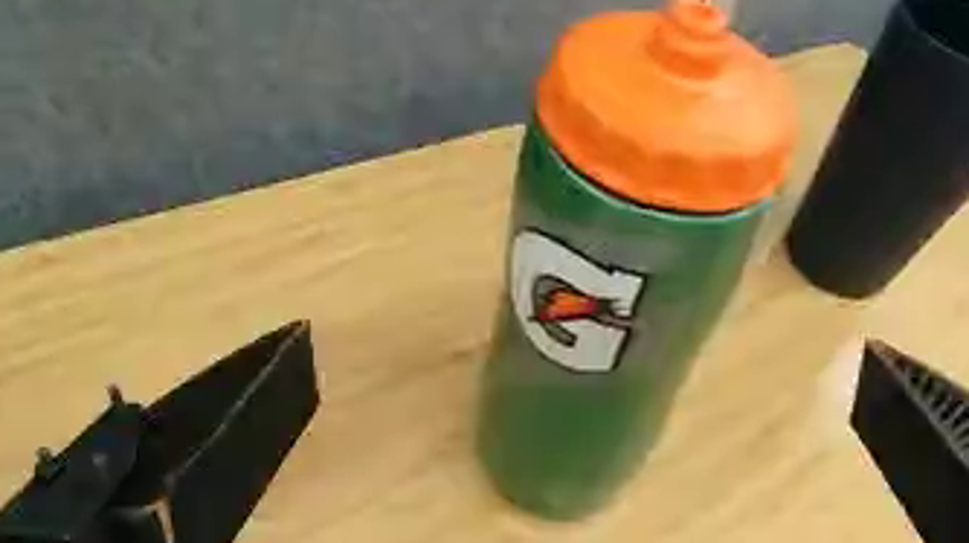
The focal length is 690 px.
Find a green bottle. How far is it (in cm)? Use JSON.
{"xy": [662, 132], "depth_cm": 16.2}
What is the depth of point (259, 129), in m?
0.41
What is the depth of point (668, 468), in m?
0.33
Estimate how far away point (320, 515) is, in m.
0.28
